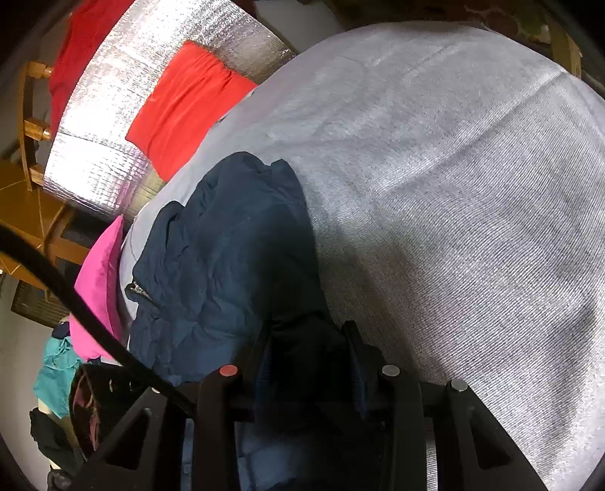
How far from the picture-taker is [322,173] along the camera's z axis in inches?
6.20

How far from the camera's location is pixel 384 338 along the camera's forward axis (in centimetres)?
10.3

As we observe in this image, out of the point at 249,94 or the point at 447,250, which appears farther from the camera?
the point at 249,94

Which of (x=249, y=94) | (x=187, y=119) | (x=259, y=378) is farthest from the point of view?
(x=187, y=119)

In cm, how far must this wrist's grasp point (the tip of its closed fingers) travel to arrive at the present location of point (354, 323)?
3.2

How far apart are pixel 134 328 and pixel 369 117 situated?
48.8cm

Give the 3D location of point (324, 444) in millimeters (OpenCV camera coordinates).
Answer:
(8, 84, 86)

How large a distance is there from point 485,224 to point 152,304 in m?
0.376

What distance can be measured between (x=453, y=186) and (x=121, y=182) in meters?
1.052

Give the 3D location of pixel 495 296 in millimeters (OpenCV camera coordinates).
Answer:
(83, 13, 77)

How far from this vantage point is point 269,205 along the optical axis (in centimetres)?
14.8

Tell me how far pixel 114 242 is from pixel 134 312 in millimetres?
201

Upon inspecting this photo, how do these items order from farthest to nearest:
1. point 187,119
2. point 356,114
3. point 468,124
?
point 187,119 > point 356,114 > point 468,124

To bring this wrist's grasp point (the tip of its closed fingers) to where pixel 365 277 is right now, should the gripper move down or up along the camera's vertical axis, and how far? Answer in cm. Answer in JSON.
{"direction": "up", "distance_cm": 3.1}

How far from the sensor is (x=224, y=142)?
1.156ft

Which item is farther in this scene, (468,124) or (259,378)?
(468,124)

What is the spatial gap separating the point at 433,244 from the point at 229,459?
4.66 inches

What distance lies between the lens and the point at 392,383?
0.069 metres

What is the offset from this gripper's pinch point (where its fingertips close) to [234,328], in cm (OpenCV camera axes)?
(-4.7, 0.2, 0.9)

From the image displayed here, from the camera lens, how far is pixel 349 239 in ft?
0.429

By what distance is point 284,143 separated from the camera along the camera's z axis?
0.681 feet

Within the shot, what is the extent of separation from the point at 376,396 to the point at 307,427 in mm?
44

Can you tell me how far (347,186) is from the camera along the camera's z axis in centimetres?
14.0

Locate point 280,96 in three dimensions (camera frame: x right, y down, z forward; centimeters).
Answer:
(-3.9, -25.5, 27.7)

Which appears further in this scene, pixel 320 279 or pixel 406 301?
pixel 320 279

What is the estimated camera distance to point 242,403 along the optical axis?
6.5 centimetres

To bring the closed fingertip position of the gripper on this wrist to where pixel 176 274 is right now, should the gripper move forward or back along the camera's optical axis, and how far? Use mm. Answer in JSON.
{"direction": "forward", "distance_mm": 117}
